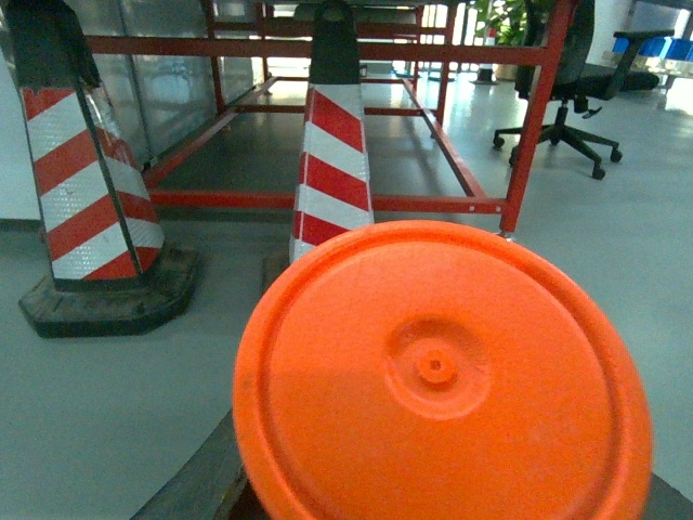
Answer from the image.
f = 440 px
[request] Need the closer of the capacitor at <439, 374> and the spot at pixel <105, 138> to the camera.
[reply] the capacitor at <439, 374>
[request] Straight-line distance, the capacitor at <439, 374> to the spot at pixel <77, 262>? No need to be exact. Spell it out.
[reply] forty-three inches
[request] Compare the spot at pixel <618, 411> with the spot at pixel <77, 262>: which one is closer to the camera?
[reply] the spot at pixel <618, 411>
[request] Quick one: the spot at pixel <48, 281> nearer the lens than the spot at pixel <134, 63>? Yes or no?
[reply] yes
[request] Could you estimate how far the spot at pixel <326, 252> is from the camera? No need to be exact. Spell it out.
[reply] three inches
